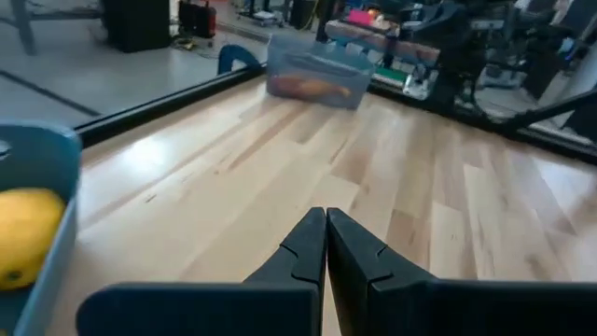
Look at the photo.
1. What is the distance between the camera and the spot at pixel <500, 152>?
54.0 cm.
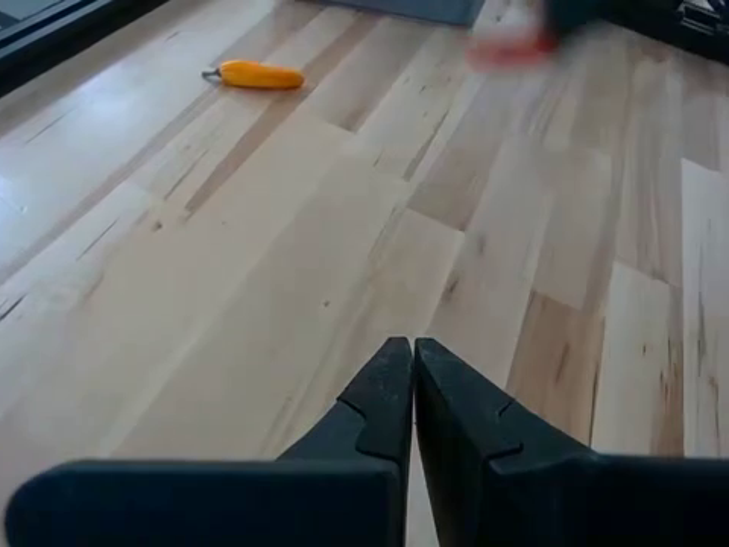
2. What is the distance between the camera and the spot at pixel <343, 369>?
22.0 cm.
